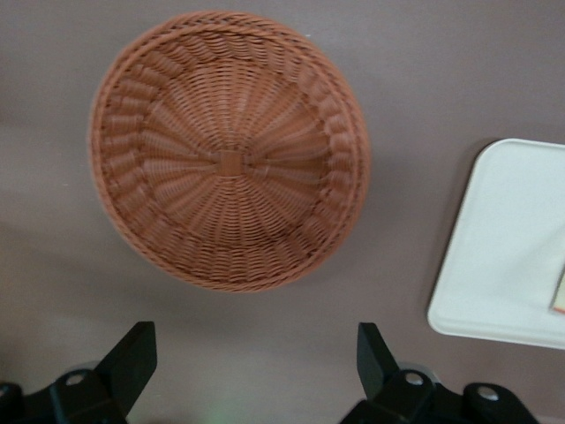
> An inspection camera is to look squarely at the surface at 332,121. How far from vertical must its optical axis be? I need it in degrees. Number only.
62
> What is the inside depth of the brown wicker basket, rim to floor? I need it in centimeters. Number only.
5
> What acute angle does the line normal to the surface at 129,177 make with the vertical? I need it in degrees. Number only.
55
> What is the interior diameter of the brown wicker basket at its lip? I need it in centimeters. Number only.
27
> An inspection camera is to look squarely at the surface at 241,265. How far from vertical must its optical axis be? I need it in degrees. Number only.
56
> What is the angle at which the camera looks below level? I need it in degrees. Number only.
70
